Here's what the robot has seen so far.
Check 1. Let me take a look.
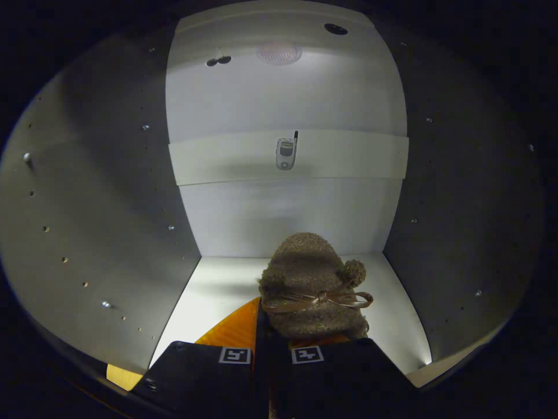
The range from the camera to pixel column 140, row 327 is 130 millimeters.
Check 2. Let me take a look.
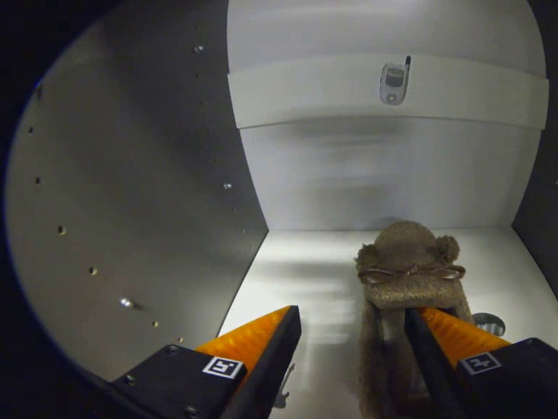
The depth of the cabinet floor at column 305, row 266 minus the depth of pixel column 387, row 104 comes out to 69 millimeters.
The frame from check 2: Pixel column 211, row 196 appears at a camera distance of 221 millimeters.
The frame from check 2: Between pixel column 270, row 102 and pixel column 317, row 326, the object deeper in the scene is pixel column 270, row 102.
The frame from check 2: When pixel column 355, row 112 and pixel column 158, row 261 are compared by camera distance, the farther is pixel column 355, row 112.
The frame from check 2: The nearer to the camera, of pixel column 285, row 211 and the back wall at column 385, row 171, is the back wall at column 385, row 171.
